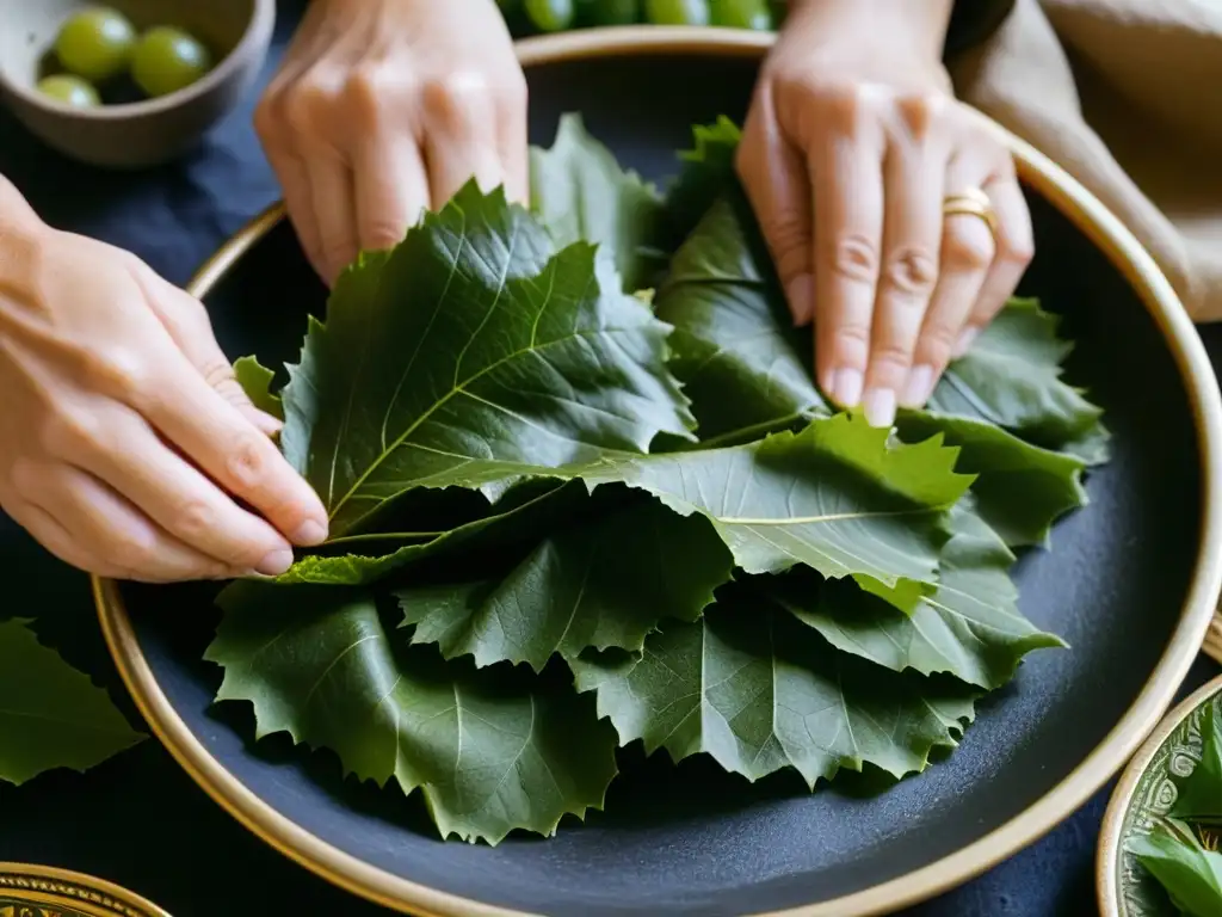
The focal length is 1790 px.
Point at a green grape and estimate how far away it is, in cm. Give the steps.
Position in the image: (168, 60)
Endpoints: (133, 67), (211, 55)
Span in pixels = sqrt((211 - 133)^2 + (67 - 55)^2) = 79 px
Real span: about 2.3 cm
Depth = focal length * real span / span in pixels = 1790 * 2.3 / 79 = 52.1 cm
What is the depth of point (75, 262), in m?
0.411
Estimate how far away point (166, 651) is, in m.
0.407
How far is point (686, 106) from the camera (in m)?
0.518
